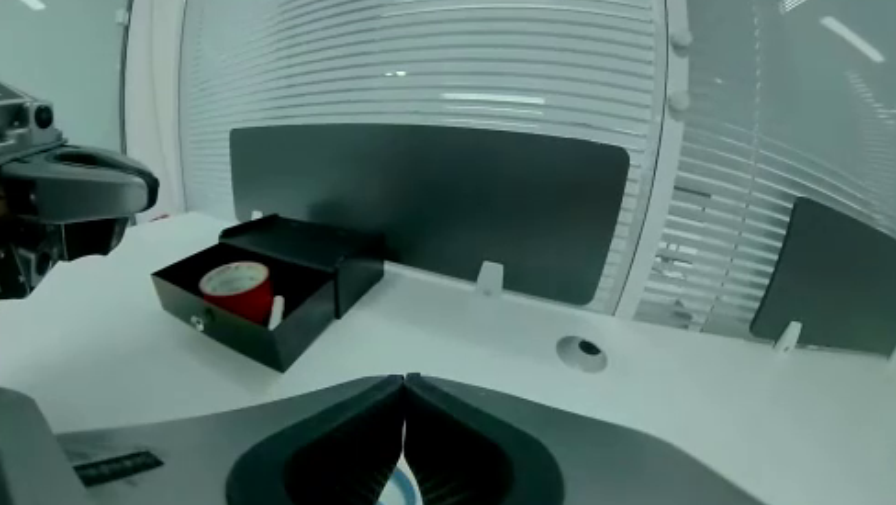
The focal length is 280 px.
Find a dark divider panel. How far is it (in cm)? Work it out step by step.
Position in the image: (426, 199)
Edges: (409, 265), (434, 126)
Size in the image = √((434 - 409)² + (265 - 126)²) = 141 px
True size ≈ 23.2 cm
Distance = focal length × true size / size in the image = 280 × 23.2 / 141 = 46.1 cm
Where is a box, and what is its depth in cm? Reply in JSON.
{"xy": [265, 340], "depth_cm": 24.1}
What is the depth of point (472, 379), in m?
0.267
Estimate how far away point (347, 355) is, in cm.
29.0
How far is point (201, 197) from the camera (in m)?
0.792
